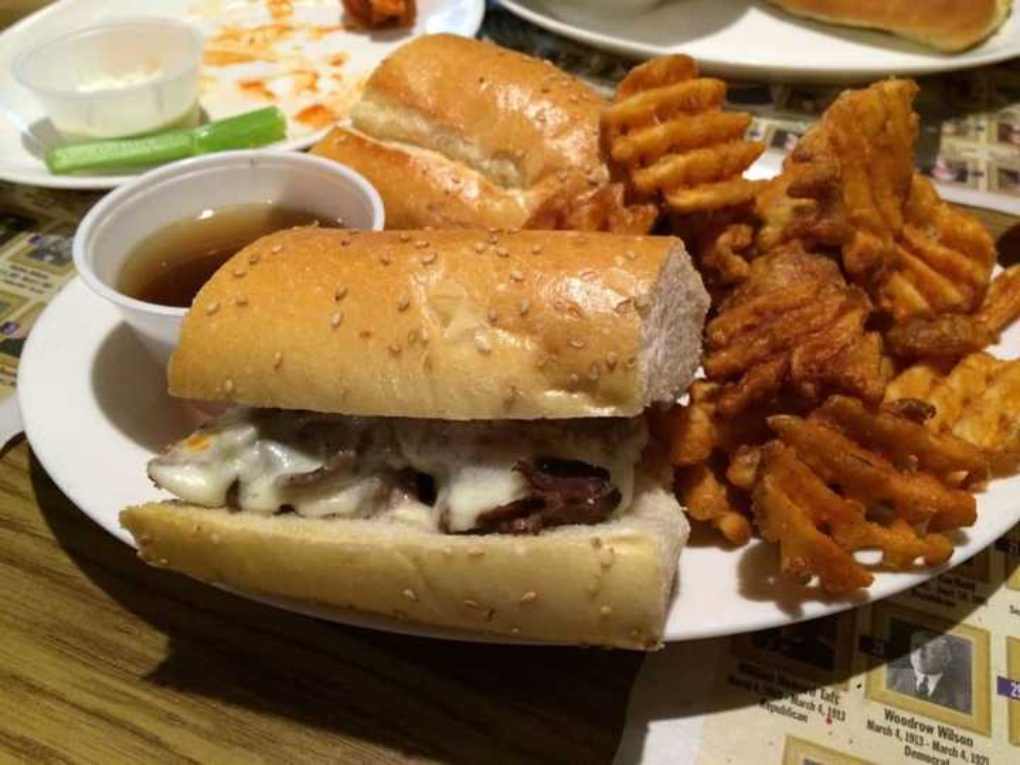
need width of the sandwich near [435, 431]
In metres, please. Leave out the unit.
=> 0.089
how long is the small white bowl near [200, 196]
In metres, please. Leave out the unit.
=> 0.084
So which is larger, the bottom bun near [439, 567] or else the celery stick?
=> bottom bun
